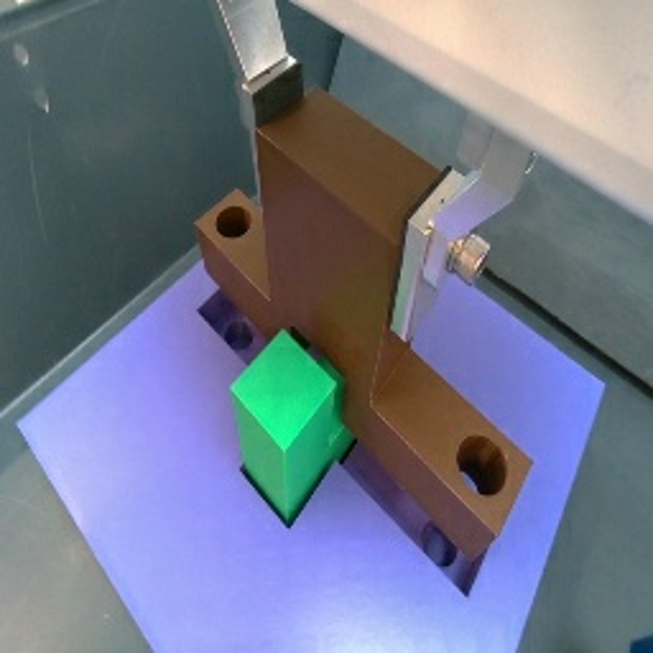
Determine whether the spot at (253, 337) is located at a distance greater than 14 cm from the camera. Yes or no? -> yes
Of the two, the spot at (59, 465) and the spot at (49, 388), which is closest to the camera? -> spot at (59, 465)
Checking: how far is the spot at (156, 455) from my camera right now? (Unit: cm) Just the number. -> 19.7
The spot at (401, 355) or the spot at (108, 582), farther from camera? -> spot at (108, 582)
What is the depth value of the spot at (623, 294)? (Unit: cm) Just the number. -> 29.6
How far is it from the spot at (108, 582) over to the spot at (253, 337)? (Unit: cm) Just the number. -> 13.2
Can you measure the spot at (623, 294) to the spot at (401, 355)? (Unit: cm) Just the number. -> 22.9
